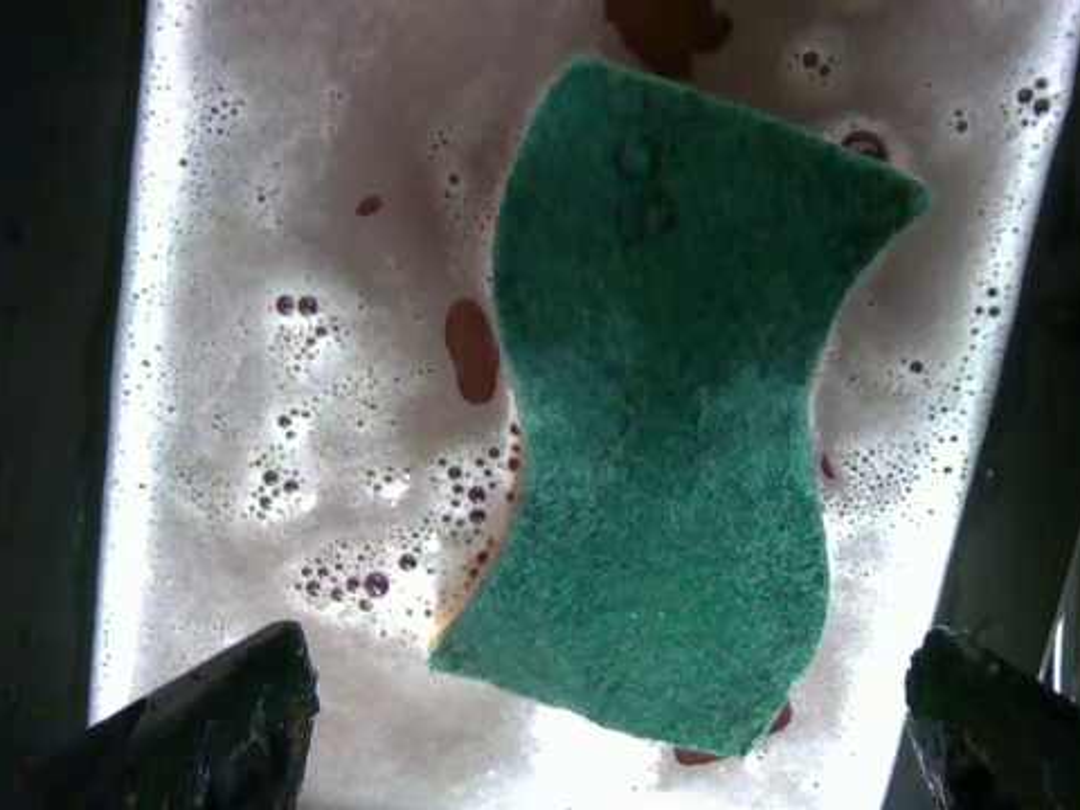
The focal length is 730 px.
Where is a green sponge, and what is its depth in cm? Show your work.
Location: (676, 406)
Endpoints: (588, 718), (738, 106)
Apparent size = √((738 - 588)² + (718 - 106)²) = 630 px
True size ≈ 11.5 cm
Depth = focal length × true size / apparent size = 730 × 11.5 / 630 = 13.3 cm
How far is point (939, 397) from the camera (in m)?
0.15
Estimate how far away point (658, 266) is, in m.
0.12
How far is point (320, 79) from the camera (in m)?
0.14
